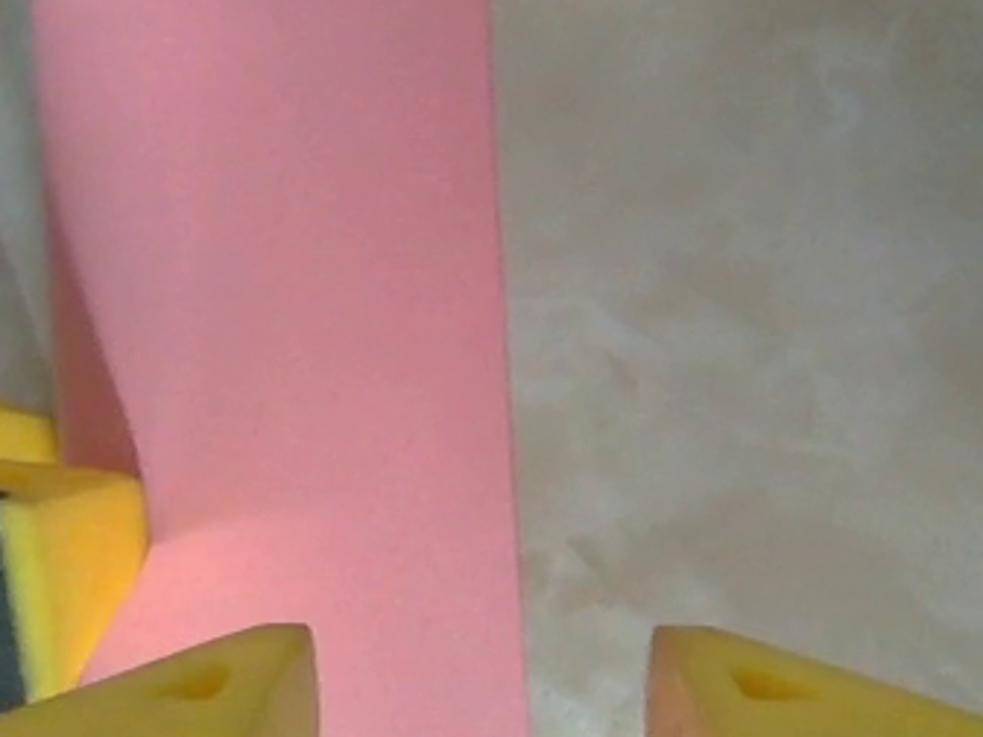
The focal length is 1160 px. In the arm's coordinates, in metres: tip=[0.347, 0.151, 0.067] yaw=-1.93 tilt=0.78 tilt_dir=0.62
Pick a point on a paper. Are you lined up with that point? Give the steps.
Paper: pixel (264, 103)
Spot straight below the gripper: (782, 525)
Offset right in the picture ~ -0.088 m
Offset up in the picture ~ 0.055 m
Picture right, in the arm's axes = (cos(yaw), sin(yaw)) = (cos(-1.93), sin(-1.93)) = (-0.352, -0.936)
Picture up, in the arm's axes = (-sin(yaw), cos(yaw)) = (0.936, -0.352)
Move = offset right * picture right + offset up * picture up = -0.088 * (-0.352, -0.936) + 0.055 * (0.936, -0.352) = (0.082, 0.063) m
Target = tip + move = (0.347, 0.151) + (0.082, 0.063) = (0.429, 0.214) m
Distance to move = sqrt(0.082**2 + 0.063**2) = 0.103 m
Lined up (within 0.02 m)? 0.103 >= 0.02, so no
